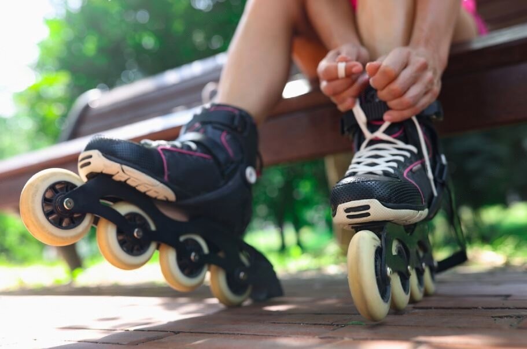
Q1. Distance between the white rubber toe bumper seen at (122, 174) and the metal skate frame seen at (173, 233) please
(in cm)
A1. around 9.6 centimetres

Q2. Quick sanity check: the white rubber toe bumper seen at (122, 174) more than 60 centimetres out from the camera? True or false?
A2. true

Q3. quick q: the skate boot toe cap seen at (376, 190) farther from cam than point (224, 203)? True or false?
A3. false

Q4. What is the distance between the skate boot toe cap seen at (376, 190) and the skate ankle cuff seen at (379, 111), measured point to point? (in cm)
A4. around 13.3 centimetres

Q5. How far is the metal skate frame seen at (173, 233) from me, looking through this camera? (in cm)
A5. around 92.5 centimetres

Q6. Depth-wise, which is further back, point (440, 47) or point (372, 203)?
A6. point (440, 47)

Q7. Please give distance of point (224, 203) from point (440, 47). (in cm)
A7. around 29.9 centimetres

